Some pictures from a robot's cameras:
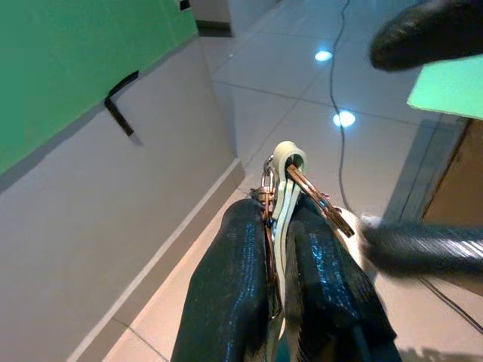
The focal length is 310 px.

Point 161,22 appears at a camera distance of sixty-two centimetres.
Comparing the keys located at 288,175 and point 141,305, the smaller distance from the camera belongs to the keys located at 288,175.
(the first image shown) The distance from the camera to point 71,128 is fifty-four centimetres.
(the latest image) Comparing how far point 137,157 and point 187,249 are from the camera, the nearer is point 137,157.
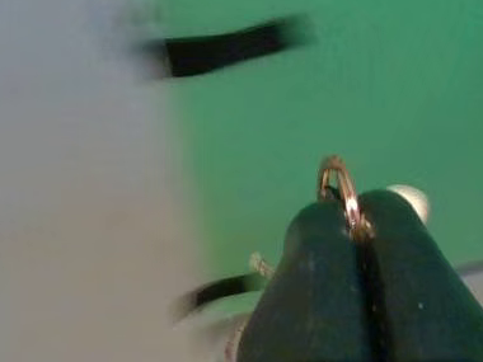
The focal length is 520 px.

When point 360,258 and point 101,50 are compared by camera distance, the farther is point 101,50.
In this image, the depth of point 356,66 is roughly twenty-two centimetres.
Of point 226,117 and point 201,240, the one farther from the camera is point 201,240.
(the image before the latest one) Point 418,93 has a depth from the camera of forty-one centimetres.
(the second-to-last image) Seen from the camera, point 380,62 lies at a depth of eleven centimetres.
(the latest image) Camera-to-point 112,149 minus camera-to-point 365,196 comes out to fourteen centimetres.
